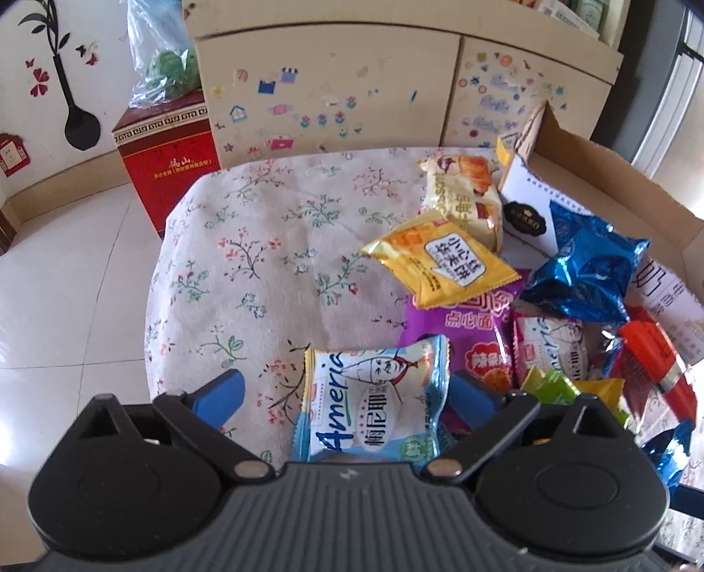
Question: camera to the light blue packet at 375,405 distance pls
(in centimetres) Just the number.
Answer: 15.5

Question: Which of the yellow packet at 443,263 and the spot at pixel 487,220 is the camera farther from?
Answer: spot at pixel 487,220

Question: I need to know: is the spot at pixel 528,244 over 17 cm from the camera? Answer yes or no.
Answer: Yes.

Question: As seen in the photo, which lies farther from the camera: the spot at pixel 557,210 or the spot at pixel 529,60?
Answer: spot at pixel 529,60

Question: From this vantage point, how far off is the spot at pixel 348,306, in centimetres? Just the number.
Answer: 22.4

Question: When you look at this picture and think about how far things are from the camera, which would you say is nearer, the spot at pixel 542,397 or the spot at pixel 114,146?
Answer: spot at pixel 542,397

